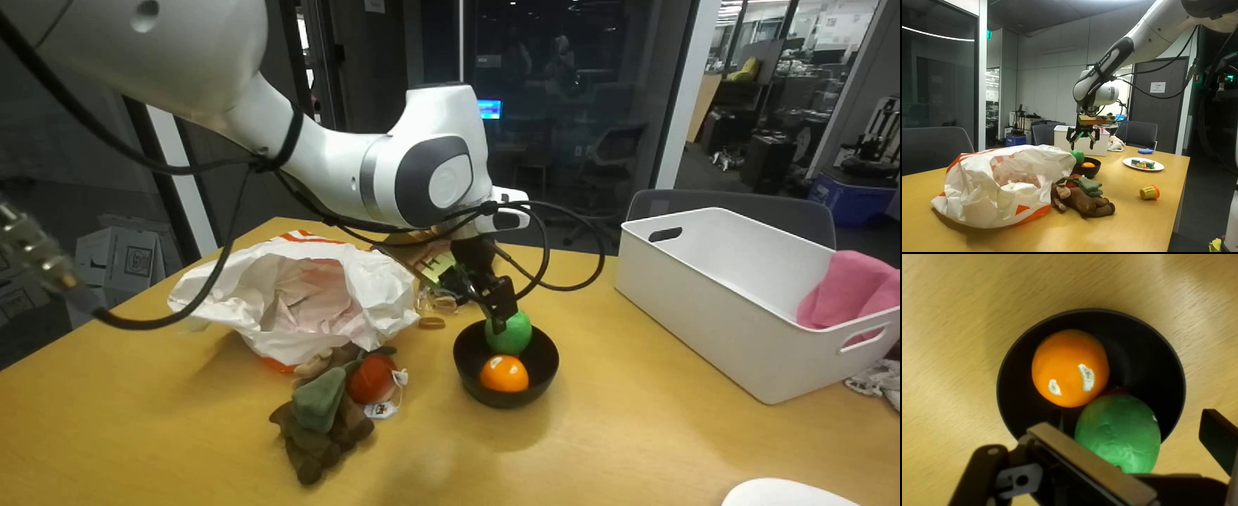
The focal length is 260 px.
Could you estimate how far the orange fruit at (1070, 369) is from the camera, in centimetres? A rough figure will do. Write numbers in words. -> Twenty-one centimetres
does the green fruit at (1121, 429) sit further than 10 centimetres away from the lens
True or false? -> True
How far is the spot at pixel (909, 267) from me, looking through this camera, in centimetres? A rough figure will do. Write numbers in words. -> Twenty-six centimetres
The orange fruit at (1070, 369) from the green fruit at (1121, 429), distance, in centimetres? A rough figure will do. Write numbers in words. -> Six centimetres
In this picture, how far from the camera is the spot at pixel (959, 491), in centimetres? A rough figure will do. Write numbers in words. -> Eight centimetres
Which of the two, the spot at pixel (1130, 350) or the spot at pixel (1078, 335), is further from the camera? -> The spot at pixel (1130, 350)
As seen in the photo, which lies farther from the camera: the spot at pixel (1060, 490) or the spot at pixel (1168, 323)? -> The spot at pixel (1168, 323)
